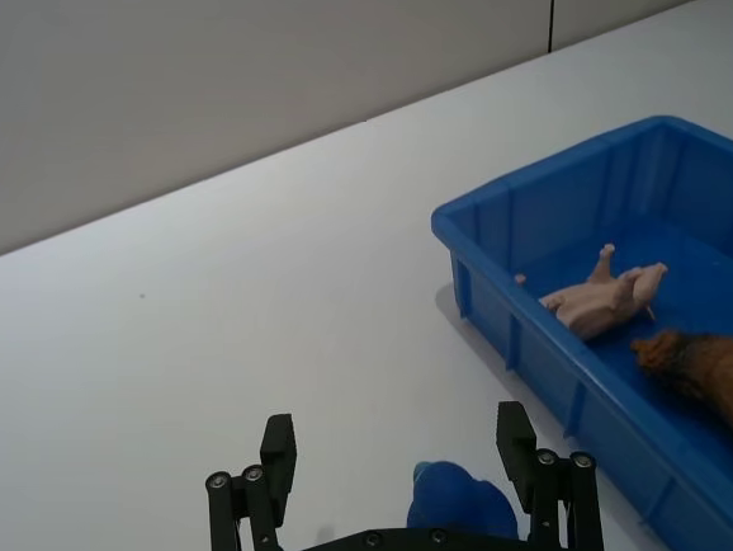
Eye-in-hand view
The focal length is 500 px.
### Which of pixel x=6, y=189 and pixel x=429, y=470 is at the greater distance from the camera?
Pixel x=6, y=189.

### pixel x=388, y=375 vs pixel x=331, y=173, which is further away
Pixel x=331, y=173.

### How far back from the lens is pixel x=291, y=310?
~33.6 centimetres.

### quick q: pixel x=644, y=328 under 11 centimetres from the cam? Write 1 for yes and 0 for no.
0

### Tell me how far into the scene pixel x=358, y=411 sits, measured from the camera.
~27.4 centimetres.

